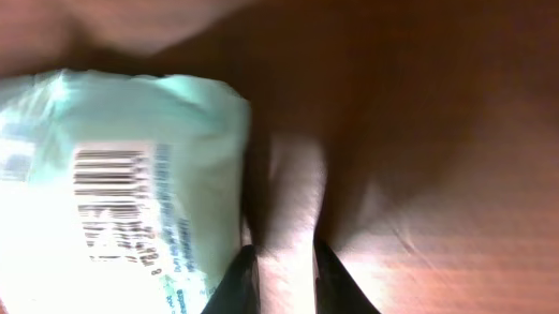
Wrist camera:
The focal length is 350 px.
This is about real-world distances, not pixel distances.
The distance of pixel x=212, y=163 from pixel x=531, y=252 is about 3 inches.
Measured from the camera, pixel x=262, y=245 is 4 inches away.
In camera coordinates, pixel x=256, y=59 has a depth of 3 inches.
